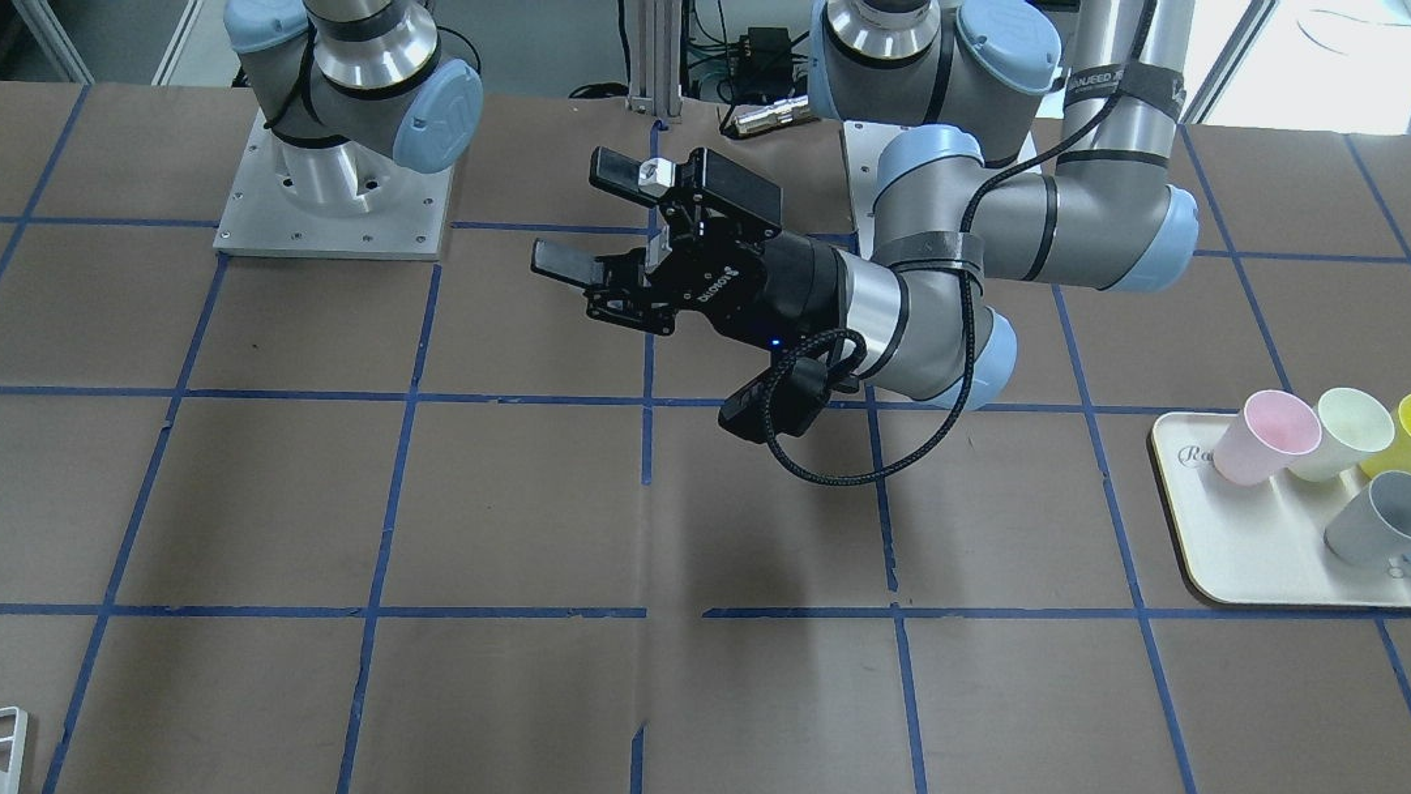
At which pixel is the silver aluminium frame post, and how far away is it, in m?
(655, 46), 1.111 m
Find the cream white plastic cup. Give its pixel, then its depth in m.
(1354, 426), 0.929 m
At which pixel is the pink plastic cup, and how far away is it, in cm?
(1271, 430), 93.3 cm
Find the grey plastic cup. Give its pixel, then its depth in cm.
(1384, 521), 86.2 cm
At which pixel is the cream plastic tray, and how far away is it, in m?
(1262, 542), 0.913 m
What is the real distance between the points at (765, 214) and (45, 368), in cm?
86.4
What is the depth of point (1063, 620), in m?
0.87
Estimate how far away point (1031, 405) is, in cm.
98.9
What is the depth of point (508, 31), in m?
2.32
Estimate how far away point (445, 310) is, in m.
1.02
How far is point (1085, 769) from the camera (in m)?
0.80
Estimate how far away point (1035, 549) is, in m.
0.90
